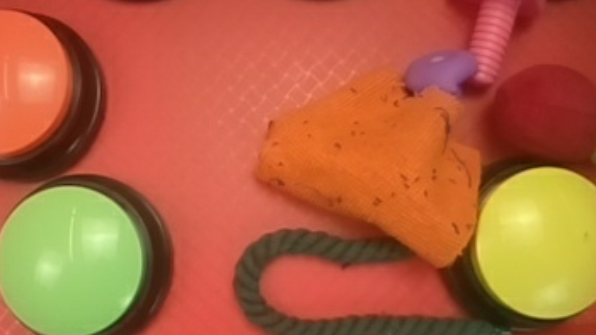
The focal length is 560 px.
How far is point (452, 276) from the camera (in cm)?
28.0
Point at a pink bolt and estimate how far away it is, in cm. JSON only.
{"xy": [496, 11], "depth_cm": 27.2}
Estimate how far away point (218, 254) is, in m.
0.29
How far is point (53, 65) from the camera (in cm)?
26.3
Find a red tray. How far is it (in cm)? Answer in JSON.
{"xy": [205, 301], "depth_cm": 28.8}
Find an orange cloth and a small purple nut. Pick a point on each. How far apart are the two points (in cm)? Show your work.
Orange cloth: pixel (370, 164), depth ≈ 25.0 cm
Small purple nut: pixel (436, 68), depth ≈ 26.7 cm
Offset across the image ≈ 6.0 cm
Depth offset = 26.7 - 25.0 = 1.7 cm
Distance = sqrt(offset across the image^2 + depth offset^2) = sqrt(6.0^2 + 1.7^2) = 6.2 cm
